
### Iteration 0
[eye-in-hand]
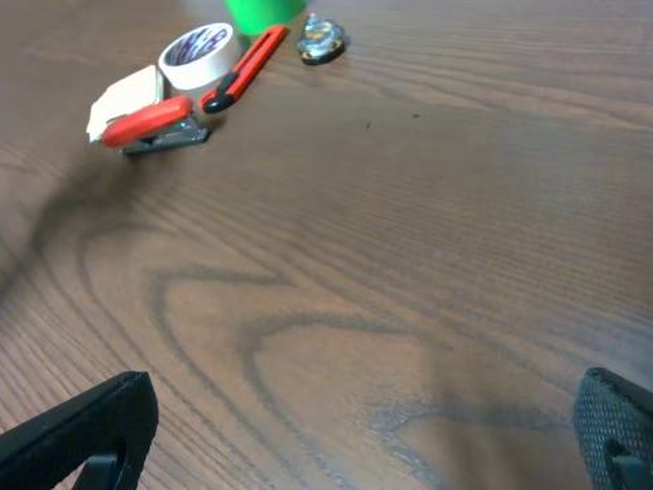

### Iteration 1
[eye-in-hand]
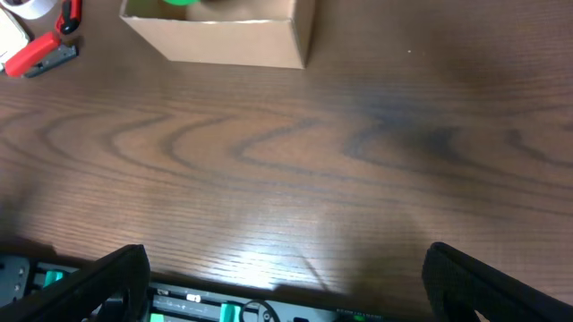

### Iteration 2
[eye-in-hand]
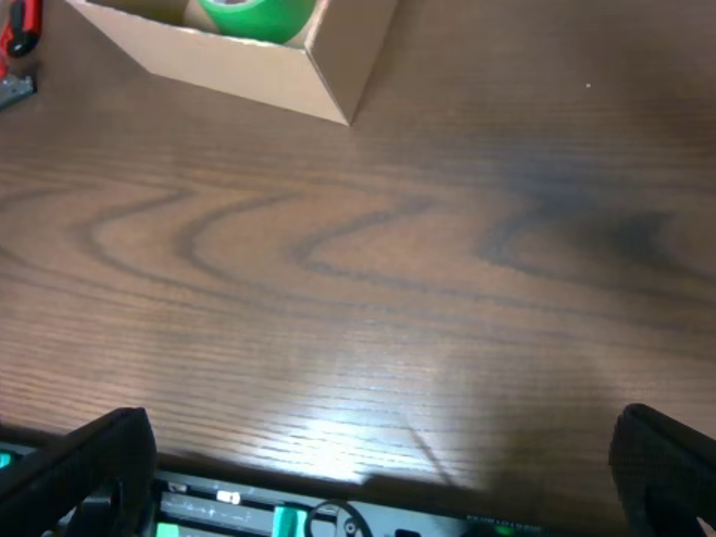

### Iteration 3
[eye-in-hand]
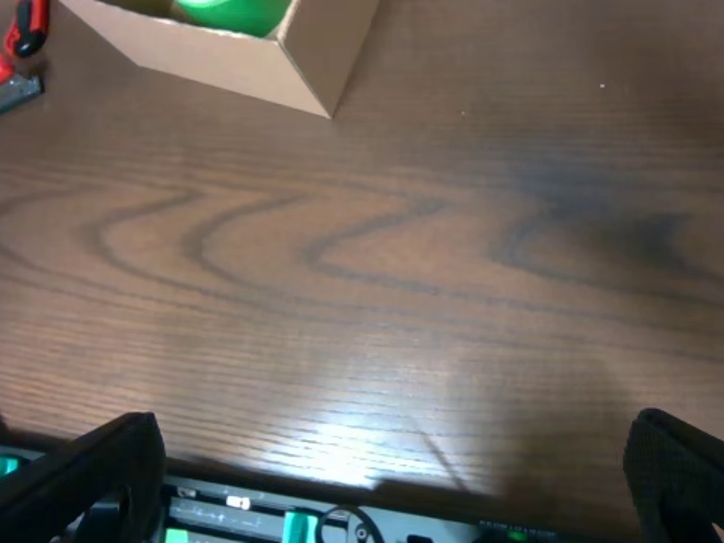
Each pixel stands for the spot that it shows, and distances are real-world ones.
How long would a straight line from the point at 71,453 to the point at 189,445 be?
313 mm

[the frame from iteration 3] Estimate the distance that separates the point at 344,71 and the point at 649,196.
235 mm

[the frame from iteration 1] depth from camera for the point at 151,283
331 mm

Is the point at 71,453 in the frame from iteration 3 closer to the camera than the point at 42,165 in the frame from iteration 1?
yes

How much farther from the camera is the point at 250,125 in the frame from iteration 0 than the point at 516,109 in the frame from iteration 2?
64 mm

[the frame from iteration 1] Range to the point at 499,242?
285 mm

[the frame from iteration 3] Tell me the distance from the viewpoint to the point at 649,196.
309 mm

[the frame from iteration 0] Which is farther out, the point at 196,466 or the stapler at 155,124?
the stapler at 155,124

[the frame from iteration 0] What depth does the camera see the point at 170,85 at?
514 mm

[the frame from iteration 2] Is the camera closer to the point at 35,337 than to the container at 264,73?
no

